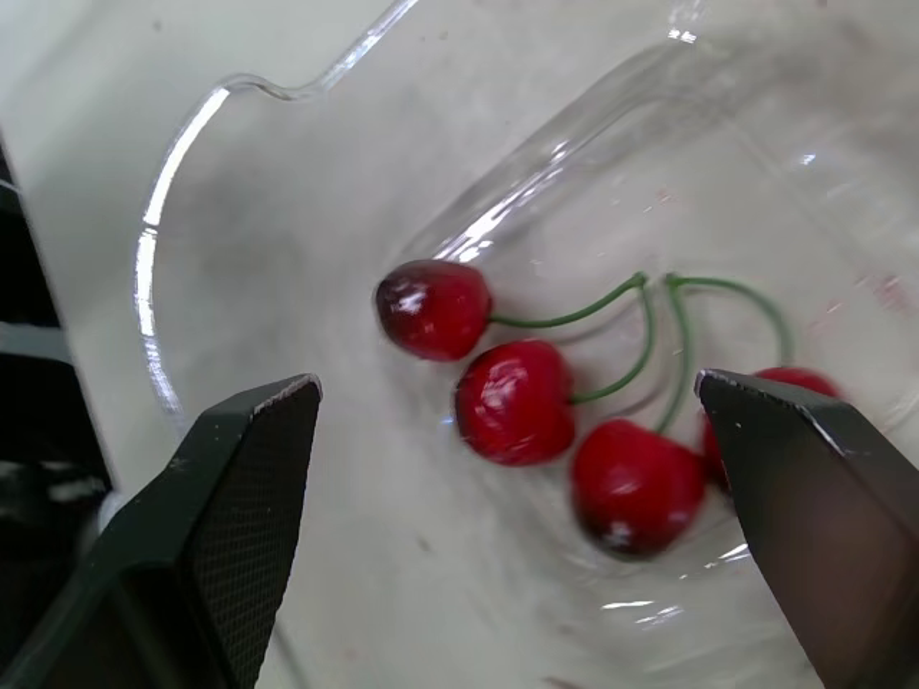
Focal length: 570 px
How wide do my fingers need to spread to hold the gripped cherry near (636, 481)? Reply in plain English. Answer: I'd put it at 28 millimeters.
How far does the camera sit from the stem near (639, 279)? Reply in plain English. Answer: Estimated at 147 millimeters.
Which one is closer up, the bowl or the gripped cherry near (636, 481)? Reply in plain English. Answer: The gripped cherry sits closer.
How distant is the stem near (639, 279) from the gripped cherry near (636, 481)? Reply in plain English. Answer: It comes to 53 millimeters.
